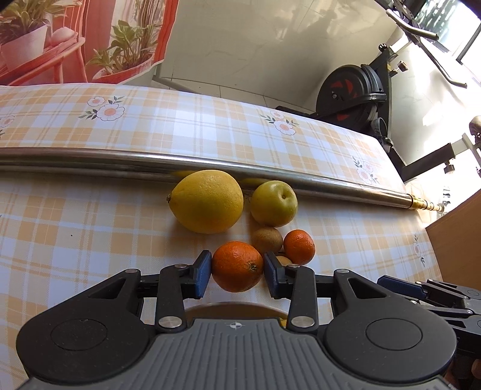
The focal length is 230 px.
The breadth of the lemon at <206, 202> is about 5.8 centimeters.
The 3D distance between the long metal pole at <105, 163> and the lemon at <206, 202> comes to 10.7 centimeters.
